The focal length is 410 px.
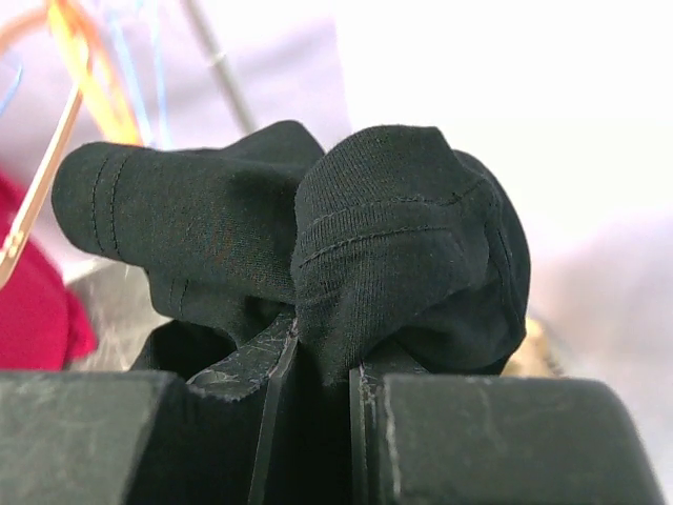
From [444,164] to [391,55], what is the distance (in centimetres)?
49.4

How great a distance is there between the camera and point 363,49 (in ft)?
2.085

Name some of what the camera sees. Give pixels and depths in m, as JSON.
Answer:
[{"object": "black t-shirt", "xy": [400, 242], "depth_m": 0.114}]

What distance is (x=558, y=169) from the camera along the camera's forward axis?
14.23 inches

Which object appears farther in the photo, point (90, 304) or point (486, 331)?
point (90, 304)

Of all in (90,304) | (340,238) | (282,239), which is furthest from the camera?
(90,304)

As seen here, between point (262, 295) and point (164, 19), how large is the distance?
61.4 cm

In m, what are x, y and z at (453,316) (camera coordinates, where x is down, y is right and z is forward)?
(0.020, 0.032, 0.123)

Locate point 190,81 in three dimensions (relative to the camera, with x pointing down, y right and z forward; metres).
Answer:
(-0.273, -0.249, 0.664)

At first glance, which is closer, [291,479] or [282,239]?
[291,479]

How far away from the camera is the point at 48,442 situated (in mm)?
31

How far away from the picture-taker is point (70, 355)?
695 mm

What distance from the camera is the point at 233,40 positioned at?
64.5 cm

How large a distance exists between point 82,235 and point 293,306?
77 mm

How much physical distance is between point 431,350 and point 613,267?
0.306 metres

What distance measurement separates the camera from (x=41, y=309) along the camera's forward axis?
0.676 meters

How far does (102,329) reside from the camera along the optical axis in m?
0.726

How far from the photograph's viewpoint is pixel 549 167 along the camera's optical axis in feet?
1.216
